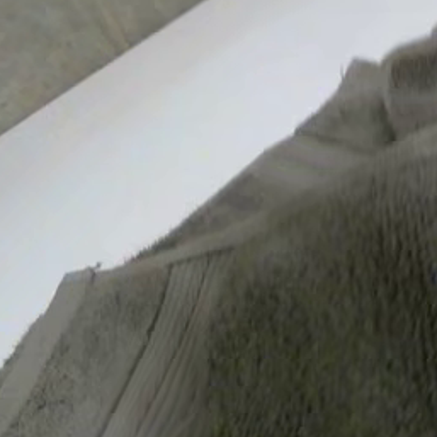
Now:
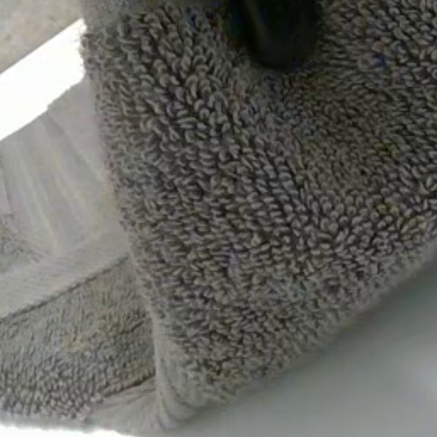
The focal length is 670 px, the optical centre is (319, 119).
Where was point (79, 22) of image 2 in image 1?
[75, 89]
